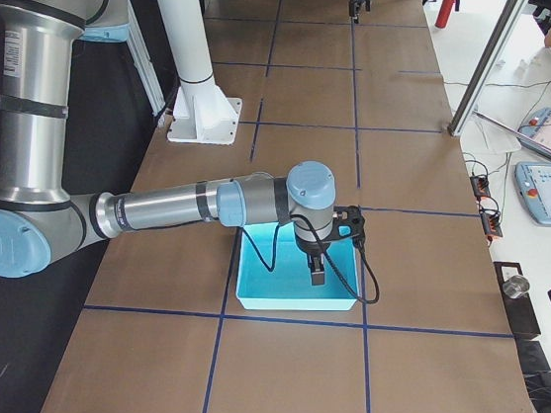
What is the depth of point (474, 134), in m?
1.60
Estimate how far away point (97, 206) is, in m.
0.71
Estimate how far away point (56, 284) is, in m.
1.06
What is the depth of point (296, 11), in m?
2.00
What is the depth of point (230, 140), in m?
1.41
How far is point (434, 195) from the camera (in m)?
1.27
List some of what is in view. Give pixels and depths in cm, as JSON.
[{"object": "silver metal cylinder", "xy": [517, 286], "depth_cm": 109.0}, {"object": "right black braided cable", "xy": [270, 267], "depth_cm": 110.4}, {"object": "white support column", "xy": [202, 113], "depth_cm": 137.1}]
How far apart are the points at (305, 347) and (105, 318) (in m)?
0.56
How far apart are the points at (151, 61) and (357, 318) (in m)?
1.10
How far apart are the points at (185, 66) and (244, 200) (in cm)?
85.3
